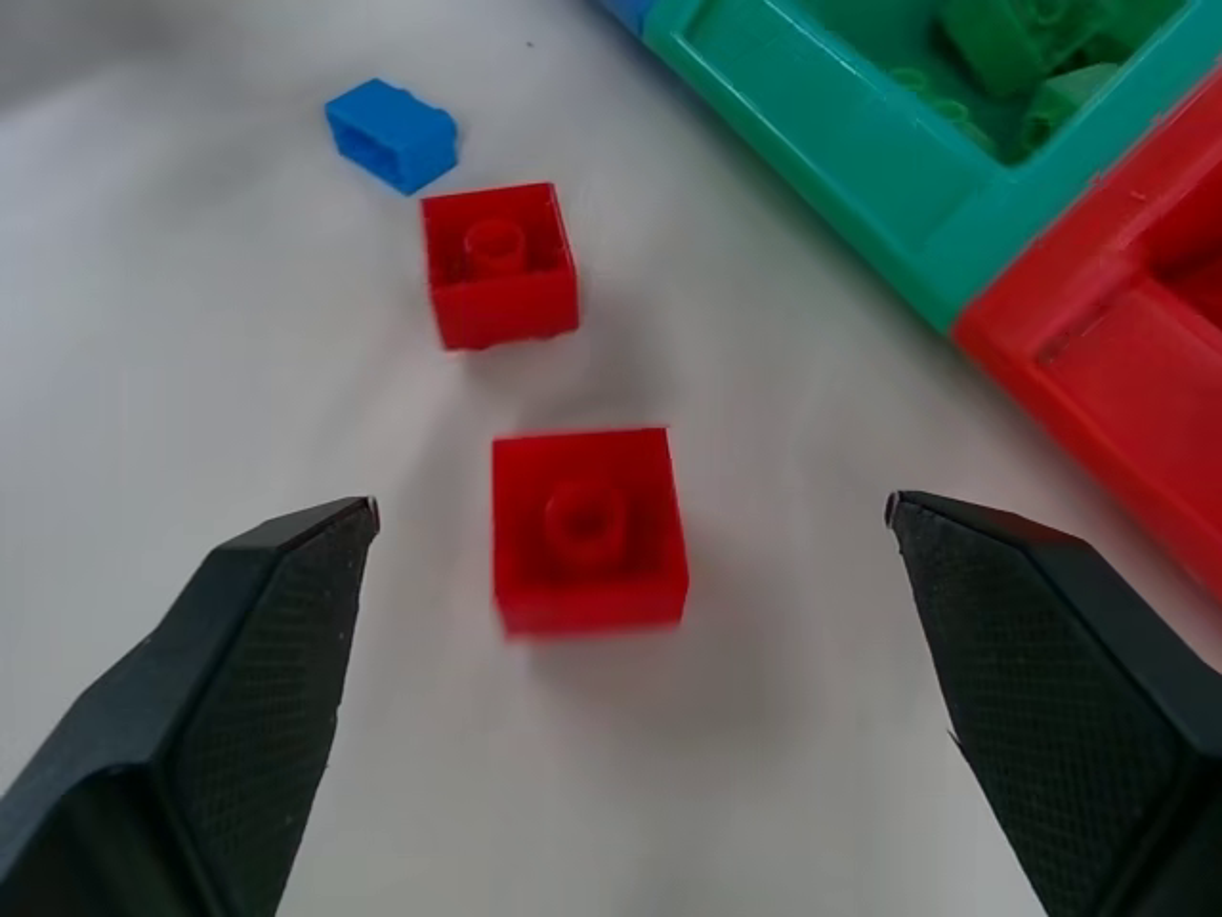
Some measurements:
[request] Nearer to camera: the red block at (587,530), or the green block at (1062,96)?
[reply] red block
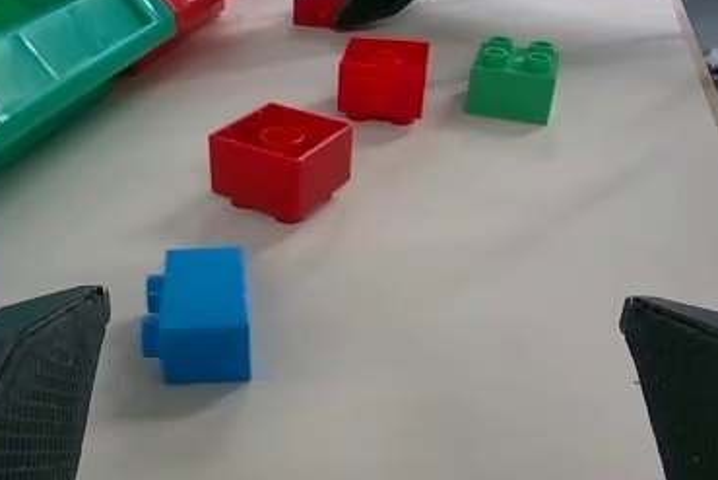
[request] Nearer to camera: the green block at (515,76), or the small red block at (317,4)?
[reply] green block
